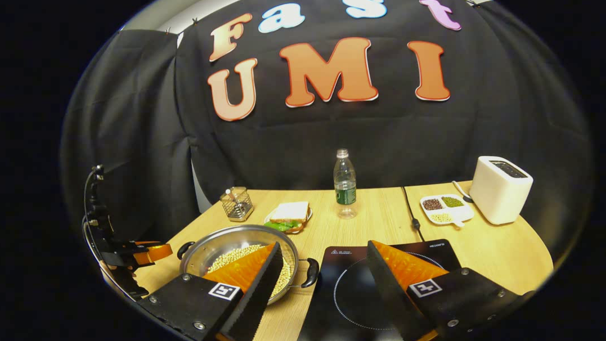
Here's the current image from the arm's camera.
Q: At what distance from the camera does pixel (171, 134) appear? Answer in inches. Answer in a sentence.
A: It's about 29.4 in away.
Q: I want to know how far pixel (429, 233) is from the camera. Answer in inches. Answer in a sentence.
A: I'd estimate 12.9 in.
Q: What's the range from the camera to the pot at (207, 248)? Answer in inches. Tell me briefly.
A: Roughly 13.7 in.
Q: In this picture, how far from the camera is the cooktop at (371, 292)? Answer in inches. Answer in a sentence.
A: It's 7.9 in away.
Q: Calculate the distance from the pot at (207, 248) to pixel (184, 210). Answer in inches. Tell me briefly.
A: Best guess: 24.8 in.
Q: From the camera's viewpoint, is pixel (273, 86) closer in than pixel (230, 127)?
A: Yes.
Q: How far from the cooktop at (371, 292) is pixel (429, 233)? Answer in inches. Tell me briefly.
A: Close to 9.5 in.
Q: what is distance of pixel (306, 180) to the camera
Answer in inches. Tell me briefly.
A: 29.4 in.
